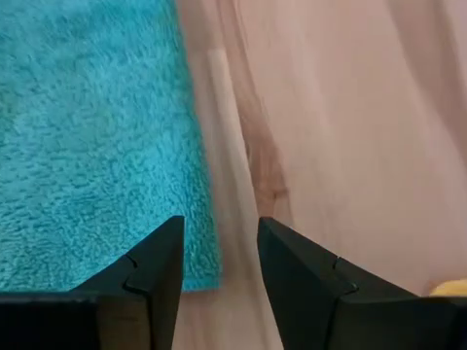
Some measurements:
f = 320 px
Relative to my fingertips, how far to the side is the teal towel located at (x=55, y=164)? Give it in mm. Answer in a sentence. Measured left/right from the fingertips, the teal towel located at (x=55, y=164) sits 77 millimeters to the left.
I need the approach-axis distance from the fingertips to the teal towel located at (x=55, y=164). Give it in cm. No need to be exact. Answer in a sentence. To be level with the teal towel located at (x=55, y=164), the gripper must still advance 4 centimeters.
